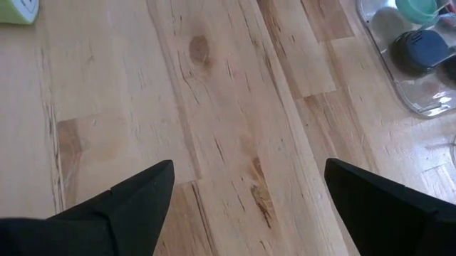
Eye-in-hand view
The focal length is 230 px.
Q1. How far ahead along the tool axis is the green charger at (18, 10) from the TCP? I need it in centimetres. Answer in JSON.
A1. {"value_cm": 7.9}

